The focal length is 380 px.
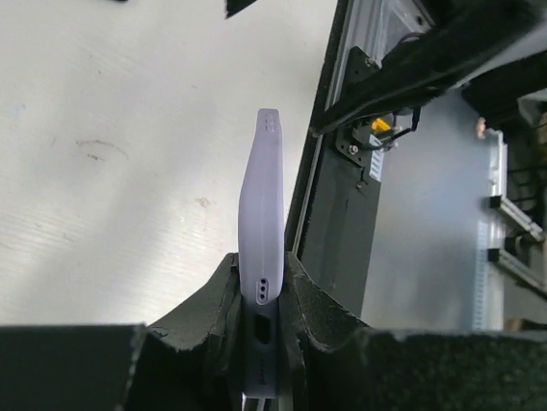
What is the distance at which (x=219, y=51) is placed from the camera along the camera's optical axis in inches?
18.20

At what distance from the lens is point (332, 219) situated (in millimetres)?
535

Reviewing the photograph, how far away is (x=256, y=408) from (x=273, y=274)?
1.214 ft

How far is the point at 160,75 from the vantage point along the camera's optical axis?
16.01 inches

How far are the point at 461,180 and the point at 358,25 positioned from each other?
1.261 ft

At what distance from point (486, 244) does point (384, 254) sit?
1.189 feet

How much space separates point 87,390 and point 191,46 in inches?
18.16

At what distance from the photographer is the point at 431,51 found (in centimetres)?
17.5

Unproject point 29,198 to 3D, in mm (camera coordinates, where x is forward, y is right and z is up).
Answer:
(309, -205, 6)

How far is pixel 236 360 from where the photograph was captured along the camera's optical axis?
0.270 feet

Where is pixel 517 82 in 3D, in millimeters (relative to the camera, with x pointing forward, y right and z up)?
(775, 494, 248)

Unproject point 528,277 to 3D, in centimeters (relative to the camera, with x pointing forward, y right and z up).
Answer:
(87.0, 58.7, -16.6)

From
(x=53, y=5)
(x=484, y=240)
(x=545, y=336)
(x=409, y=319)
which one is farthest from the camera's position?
(x=484, y=240)

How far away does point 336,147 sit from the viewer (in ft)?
1.819

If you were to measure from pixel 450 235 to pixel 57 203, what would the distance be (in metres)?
0.670

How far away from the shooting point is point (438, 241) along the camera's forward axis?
701 mm

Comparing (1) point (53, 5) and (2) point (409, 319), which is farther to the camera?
(2) point (409, 319)

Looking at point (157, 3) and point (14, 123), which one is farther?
point (157, 3)

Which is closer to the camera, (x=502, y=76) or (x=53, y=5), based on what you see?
(x=53, y=5)

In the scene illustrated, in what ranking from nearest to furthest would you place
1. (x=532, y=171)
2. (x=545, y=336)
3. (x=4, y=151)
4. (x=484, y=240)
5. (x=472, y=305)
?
(x=545, y=336) < (x=4, y=151) < (x=472, y=305) < (x=484, y=240) < (x=532, y=171)

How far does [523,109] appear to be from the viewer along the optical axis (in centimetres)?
82.8

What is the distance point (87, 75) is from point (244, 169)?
19.0 centimetres

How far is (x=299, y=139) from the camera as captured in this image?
521 mm
